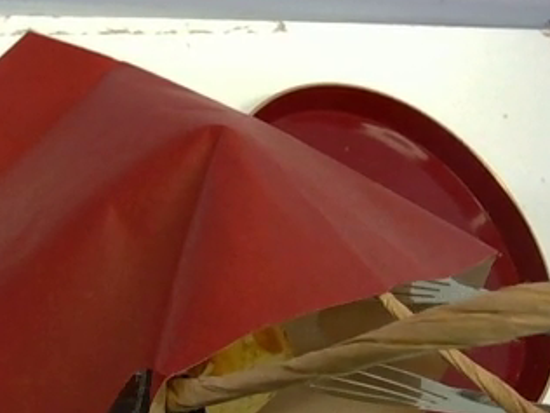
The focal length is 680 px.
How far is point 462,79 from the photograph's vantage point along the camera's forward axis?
0.721m

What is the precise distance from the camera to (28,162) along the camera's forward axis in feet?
1.138

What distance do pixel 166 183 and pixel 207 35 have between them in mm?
361

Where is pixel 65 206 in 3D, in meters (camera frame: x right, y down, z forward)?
(-0.083, 0.000, 0.264)

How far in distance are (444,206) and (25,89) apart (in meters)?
0.368

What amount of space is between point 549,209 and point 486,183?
10.2 centimetres

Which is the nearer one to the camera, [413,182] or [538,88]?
[413,182]

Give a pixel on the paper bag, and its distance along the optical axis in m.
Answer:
[25, 284], 0.240 m

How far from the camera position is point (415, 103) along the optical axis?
2.178 ft

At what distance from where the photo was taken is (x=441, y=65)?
717 millimetres

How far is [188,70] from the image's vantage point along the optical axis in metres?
0.545

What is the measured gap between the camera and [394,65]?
0.680m

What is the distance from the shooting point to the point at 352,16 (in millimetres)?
721

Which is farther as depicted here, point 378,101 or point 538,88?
point 538,88

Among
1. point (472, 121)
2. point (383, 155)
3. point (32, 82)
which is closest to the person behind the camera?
point (32, 82)

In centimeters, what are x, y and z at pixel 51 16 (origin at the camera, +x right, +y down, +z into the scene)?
(-16.7, -14.1, 50.7)

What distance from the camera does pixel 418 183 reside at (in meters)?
0.603

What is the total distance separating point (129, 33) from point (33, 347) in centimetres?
36.4
